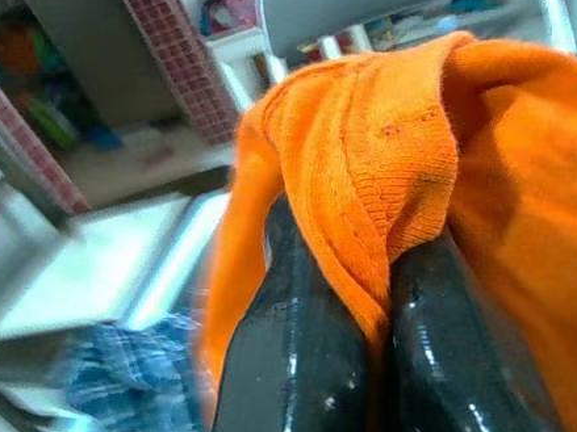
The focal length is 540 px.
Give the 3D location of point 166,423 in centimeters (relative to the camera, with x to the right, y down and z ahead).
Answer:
(-5.4, 9.2, 24.8)

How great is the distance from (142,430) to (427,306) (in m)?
0.239

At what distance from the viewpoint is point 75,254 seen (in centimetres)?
95.1

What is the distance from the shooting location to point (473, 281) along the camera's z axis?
0.064 metres

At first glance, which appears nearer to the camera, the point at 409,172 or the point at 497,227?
the point at 409,172

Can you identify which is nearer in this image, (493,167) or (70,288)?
(493,167)

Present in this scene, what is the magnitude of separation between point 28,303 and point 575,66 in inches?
37.01

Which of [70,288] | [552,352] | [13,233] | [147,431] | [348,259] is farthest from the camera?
[13,233]

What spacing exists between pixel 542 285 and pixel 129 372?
22.9cm

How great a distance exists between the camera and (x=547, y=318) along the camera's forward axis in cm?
8.8

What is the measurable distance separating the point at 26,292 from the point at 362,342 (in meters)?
0.973

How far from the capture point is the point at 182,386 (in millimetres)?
253

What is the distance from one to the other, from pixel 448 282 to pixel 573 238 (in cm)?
4.0

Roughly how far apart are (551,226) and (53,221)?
1102mm

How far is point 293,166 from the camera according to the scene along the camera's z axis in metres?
0.078

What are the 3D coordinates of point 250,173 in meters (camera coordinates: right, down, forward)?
(-0.008, -0.009, 0.108)

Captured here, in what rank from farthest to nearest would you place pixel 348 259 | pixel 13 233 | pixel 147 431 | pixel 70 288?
1. pixel 13 233
2. pixel 70 288
3. pixel 147 431
4. pixel 348 259

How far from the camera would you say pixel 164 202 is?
0.954m

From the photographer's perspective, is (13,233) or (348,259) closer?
(348,259)

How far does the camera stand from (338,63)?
0.316 ft

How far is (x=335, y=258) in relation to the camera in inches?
2.56

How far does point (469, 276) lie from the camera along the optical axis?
0.064 m

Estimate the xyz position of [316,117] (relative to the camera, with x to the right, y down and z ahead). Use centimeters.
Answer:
(0.4, -1.5, 8.2)
